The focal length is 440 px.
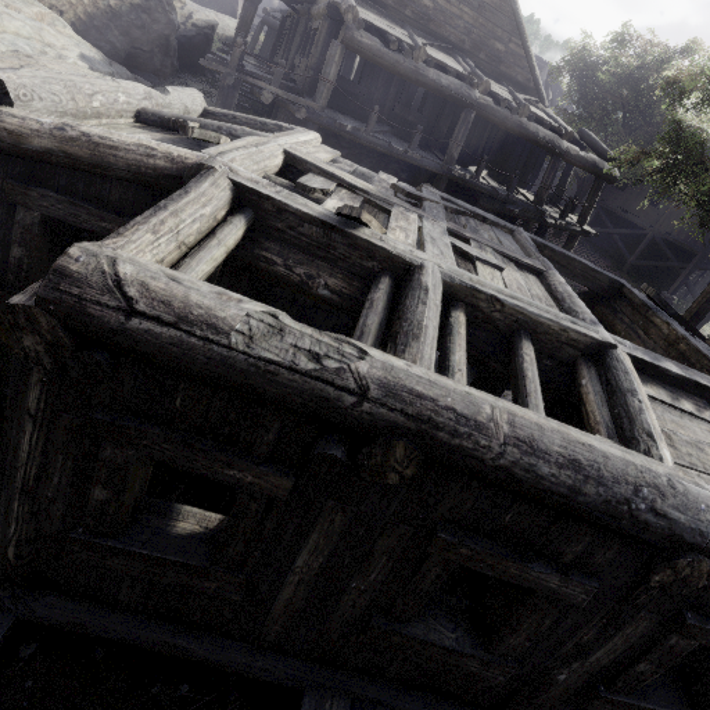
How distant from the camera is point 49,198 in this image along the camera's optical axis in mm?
4616

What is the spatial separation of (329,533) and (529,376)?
2246 millimetres

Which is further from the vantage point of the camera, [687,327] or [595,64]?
[595,64]

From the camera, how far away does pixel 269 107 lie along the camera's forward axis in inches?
779

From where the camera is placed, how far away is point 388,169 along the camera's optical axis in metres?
16.3

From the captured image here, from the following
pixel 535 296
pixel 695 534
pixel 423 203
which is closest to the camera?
pixel 695 534

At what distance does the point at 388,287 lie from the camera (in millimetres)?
4256

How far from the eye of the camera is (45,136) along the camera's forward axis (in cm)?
434

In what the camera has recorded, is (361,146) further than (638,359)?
Yes

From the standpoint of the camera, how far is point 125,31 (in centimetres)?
1613

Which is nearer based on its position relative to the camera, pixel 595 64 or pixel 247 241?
pixel 247 241

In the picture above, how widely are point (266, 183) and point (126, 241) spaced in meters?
1.73

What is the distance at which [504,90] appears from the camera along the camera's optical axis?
48.3 feet

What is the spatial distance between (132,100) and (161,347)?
530 cm

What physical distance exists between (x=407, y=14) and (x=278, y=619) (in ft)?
55.8

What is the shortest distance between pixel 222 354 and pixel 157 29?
19.8 m

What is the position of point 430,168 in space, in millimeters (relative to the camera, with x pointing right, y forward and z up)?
(2509, 14310, 6125)

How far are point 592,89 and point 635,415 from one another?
27.9m

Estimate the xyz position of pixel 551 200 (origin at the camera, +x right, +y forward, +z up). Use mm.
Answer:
(8677, 18833, 6828)

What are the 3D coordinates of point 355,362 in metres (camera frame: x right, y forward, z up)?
(0.01, 2.65, -0.04)

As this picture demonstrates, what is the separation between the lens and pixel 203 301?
2.62 metres

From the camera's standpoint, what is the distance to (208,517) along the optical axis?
3.80 m

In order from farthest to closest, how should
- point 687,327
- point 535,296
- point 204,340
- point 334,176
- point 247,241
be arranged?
point 687,327, point 334,176, point 535,296, point 247,241, point 204,340
